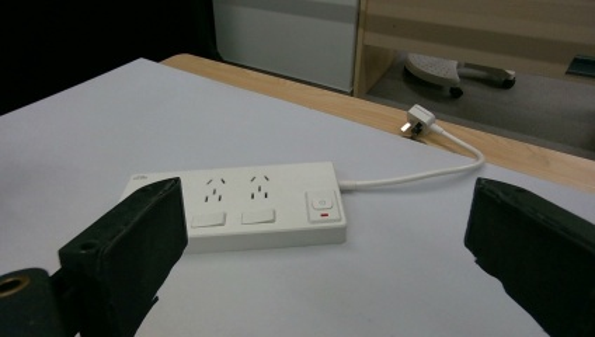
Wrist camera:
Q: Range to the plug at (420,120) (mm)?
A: 404 mm.
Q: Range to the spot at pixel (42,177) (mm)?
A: 358 mm.
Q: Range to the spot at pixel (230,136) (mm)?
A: 405 mm.
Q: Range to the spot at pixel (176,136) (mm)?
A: 410 mm.
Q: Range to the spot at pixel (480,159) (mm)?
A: 347 mm.
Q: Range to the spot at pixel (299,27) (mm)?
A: 1541 mm.
